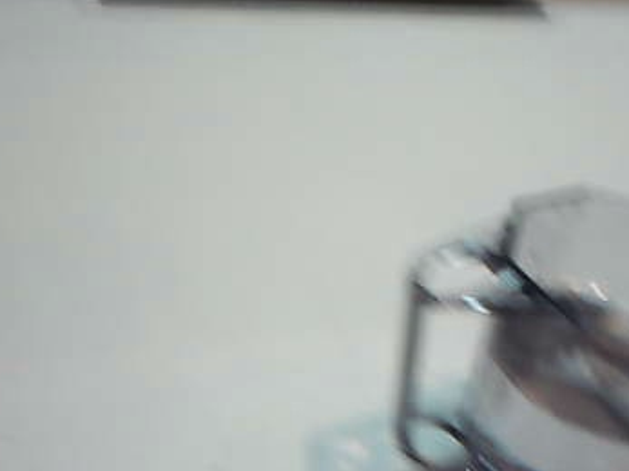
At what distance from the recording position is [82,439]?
0.985 ft

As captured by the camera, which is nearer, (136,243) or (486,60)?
(136,243)

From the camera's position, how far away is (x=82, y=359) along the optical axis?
1.084 feet

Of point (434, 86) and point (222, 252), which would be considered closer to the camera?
point (222, 252)

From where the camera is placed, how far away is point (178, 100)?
50.2cm

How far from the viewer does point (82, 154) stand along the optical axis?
1.453 ft

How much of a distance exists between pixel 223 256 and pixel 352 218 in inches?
2.95

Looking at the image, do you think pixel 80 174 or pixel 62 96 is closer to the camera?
pixel 80 174

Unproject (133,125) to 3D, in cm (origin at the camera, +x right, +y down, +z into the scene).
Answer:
(-10.3, -6.2, 47.3)

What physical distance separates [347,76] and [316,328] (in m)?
0.249

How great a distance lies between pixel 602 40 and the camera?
67.6 cm

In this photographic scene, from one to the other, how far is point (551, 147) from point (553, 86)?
0.311 feet

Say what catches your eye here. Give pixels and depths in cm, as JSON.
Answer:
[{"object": "mug", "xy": [564, 368], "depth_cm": 23.1}]

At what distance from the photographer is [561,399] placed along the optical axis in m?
0.238

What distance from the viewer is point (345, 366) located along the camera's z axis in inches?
13.50

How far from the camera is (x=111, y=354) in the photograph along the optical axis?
33.4cm

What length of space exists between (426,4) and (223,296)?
417 mm

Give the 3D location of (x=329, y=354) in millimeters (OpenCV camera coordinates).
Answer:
(6, 50, 348)
